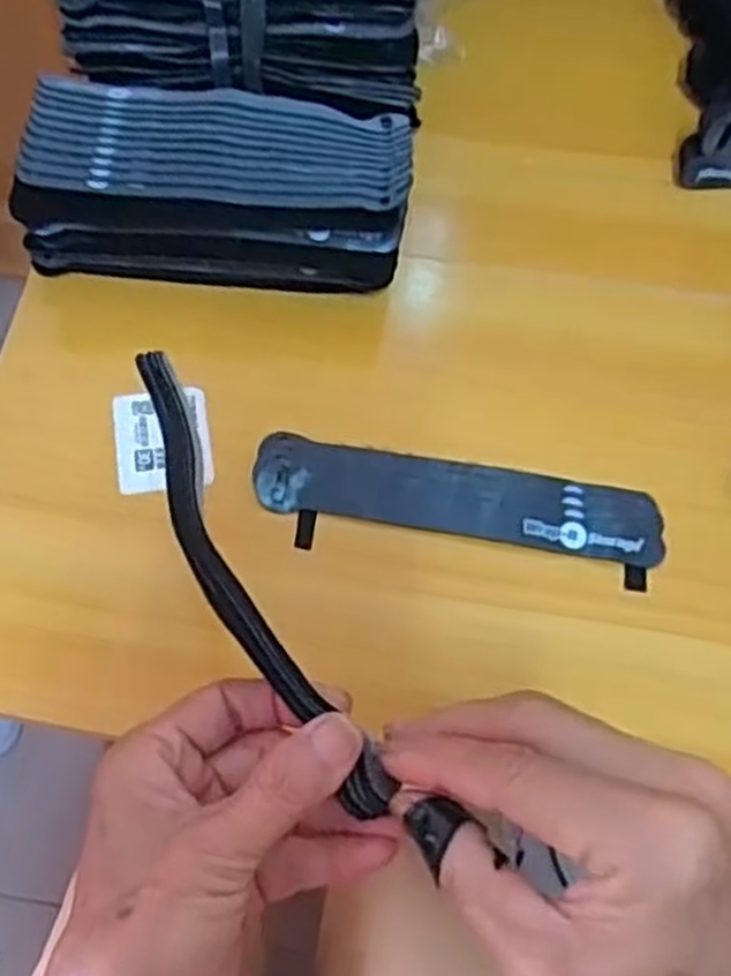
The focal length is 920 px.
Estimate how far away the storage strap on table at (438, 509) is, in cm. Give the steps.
Edges: (252, 483), (665, 551)
Physical span ≈ 21.1 cm
Apparent span = sqrt((665 - 252)^2 + (551 - 483)^2) = 419 px
Distance = focal length * physical span / apparent span = 920 * 21.1 / 419 = 46.3 cm
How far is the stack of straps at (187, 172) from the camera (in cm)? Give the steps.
Edges: (15, 169), (409, 199)
Physical span ≈ 21.6 cm
Apparent span = sqrt((409 - 15)^2 + (199 - 169)^2) = 395 px
Distance = focal length * physical span / apparent span = 920 * 21.6 / 395 = 50.3 cm
